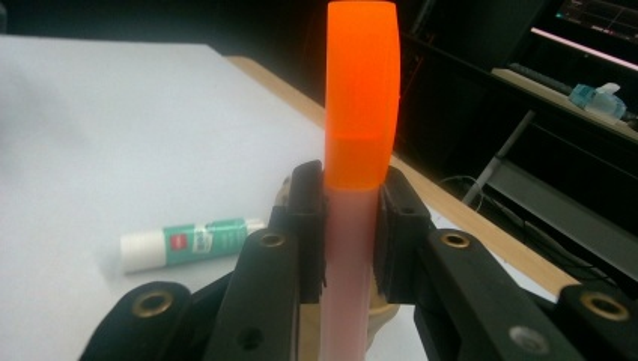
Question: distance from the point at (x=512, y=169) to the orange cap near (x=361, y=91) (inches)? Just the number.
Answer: 64.5

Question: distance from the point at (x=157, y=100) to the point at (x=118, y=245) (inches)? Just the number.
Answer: 9.2

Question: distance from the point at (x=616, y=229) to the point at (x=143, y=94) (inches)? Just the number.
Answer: 65.5

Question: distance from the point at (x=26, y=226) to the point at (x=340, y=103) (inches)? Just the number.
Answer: 9.7

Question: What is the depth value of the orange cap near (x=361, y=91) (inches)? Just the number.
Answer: 3.1

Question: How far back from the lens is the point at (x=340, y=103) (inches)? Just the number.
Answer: 3.2

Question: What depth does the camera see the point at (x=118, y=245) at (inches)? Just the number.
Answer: 8.8

